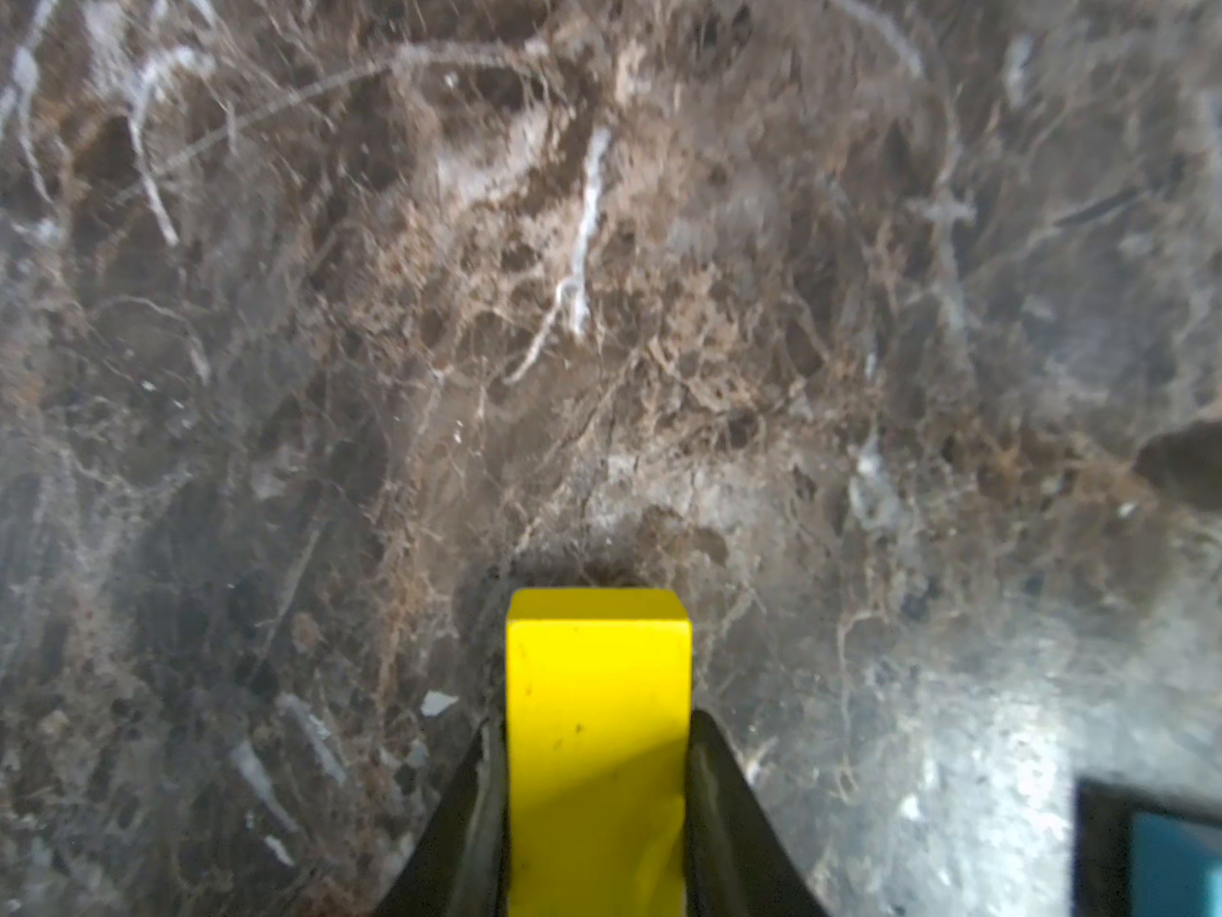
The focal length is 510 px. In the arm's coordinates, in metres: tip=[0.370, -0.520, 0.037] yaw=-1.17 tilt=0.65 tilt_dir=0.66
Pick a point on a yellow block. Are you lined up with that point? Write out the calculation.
Yellow block: at (595, 644)
Going straight down, the gripper lands at: (585, 735)
Error right in the image: about 0.005 m
Error up in the image: about 0.019 m
Image right, in the arm's axes = (cos(yaw), sin(yaw)) = (cos(-1.17), sin(-1.17)) = (0.390, -0.921)
Image up, in the arm's axes = (-sin(yaw), cos(yaw)) = (0.921, 0.390)
Move = error right * image right + error up * image up = 0.005 * (0.390, -0.921) + 0.019 * (0.921, 0.390) = (0.019, 0.003) m
Target = tip + move = (0.370, -0.520) + (0.019, 0.003) = (0.389, -0.517) m
Distance to move = sqrt(0.019^2 + 0.003^2) = 0.019 m
Lined up (within 0.02 m)? 0.019 < 0.02, so yes
